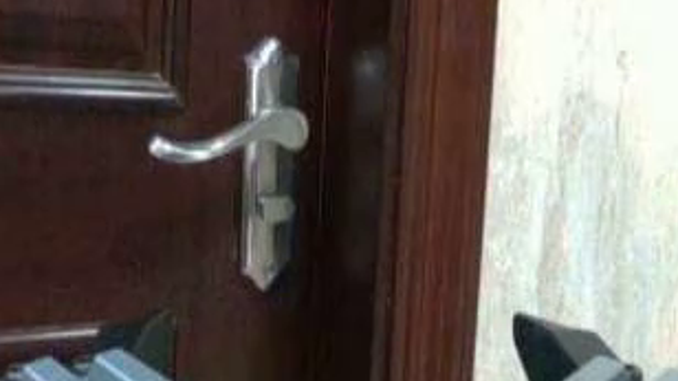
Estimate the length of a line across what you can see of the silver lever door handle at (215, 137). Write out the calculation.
Real span ≈ 11.7 cm
Endpoints: (148, 146), (308, 126)
Span in pixels = √((308 − 148)² + (146 − 126)²) = 161 px
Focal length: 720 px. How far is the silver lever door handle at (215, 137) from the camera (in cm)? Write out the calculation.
Depth = focal length × real span ÷ span in pixels = 720 × 11.7 ÷ 161 = 52.3 cm
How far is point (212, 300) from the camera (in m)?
0.555
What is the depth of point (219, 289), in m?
0.557
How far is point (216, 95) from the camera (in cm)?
55.0
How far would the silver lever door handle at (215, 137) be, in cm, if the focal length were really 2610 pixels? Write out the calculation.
Depth = focal length × real span ÷ span in pixels = 2610 × 11.7 ÷ 161 = 189.7 cm
